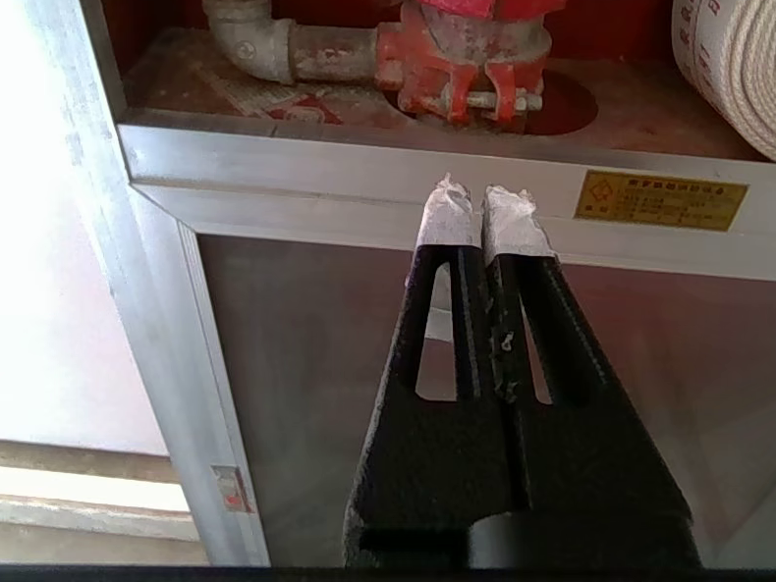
Query: What is the true length of the small yellow label, not its size in pixels?
Result: 0.094 metres
Query: What is the depth value of the small yellow label?
Result: 0.378 metres
